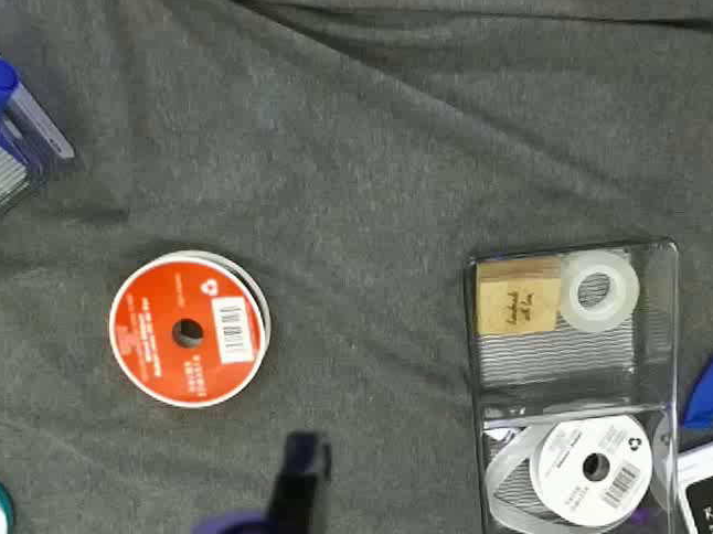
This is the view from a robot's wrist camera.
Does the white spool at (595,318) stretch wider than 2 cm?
yes
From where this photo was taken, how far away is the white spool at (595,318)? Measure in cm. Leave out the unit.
53.7
